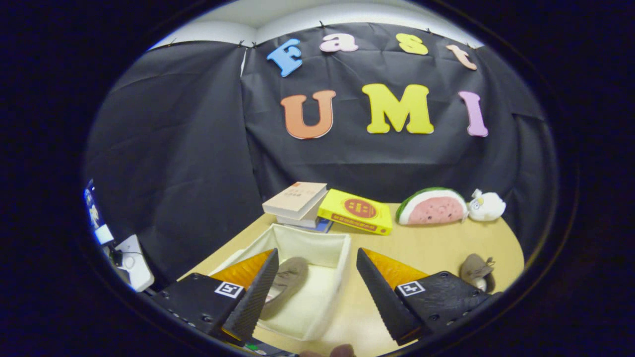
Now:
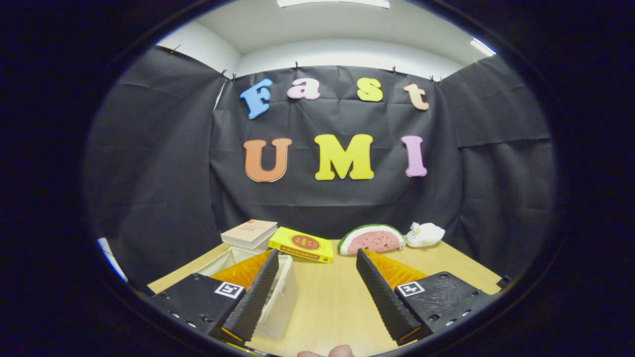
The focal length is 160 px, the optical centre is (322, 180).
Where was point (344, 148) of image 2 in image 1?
[398, 99]
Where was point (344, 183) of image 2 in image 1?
[401, 137]
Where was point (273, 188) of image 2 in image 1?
[320, 145]
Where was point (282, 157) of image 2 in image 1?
[326, 111]
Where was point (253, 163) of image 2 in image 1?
[294, 120]
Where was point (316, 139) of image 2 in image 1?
[364, 88]
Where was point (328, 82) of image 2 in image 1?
[363, 36]
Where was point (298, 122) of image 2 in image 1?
[339, 73]
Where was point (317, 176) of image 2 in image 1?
[370, 129]
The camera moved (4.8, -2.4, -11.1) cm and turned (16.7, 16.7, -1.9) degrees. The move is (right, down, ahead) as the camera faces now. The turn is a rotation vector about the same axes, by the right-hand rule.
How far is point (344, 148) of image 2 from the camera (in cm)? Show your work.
In image 1: (398, 99)
Lens distortion: too large to triangulate
Depth by eye ≈ 94.4 cm
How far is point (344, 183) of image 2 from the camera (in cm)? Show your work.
In image 1: (401, 137)
Lens distortion: too large to triangulate
Depth by eye ≈ 94.4 cm
